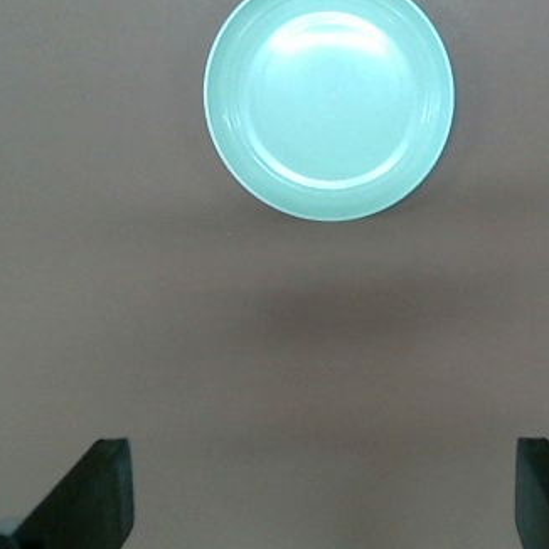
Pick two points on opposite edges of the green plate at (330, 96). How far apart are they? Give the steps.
Real size ≈ 19.6 cm
Edges: (204, 95), (453, 95)
Apparent size = 453 − 204 = 249 px
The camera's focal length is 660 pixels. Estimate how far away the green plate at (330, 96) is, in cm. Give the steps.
Distance from the camera = focal length × real size / apparent size = 660 × 19.6 / 249 = 52.0 cm
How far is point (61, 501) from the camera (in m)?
0.12
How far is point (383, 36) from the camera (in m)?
0.52
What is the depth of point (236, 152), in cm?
52.6
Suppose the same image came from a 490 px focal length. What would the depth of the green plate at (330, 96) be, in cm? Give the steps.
Distance from the camera = focal length × real size / apparent size = 490 × 19.6 / 249 = 38.6 cm
